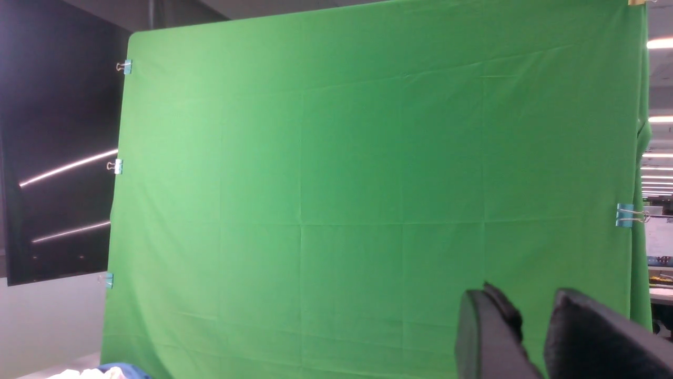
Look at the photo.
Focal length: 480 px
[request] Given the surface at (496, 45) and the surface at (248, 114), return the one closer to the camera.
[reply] The surface at (496, 45).
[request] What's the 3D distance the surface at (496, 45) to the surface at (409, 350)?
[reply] 475 mm.
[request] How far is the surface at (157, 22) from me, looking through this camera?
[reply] 1182 mm.
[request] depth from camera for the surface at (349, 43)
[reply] 798 mm.
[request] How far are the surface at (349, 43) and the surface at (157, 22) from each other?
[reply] 631 mm.
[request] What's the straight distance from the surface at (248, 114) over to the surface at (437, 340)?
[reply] 502 mm.
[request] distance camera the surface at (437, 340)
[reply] 712 mm.
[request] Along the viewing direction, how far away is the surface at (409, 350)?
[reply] 727 mm.
